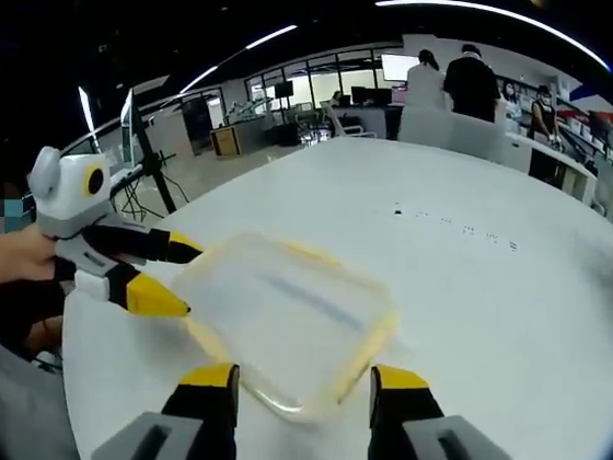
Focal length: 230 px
Query: 1200 millimetres — is point (x=145, y=144) closer than that to the camera? Yes or no?
Result: yes
Query: Depth of the stand at (x=152, y=161) from the viewer, in mm? Spell it out.
Result: six hundred eighty-one millimetres
Query: Would you say point (x=291, y=90) or point (x=147, y=234) is farther from the camera?
Result: point (x=291, y=90)
Query: Is point (x=163, y=340) less than 450 millimetres from the camera? Yes or no?
Result: yes
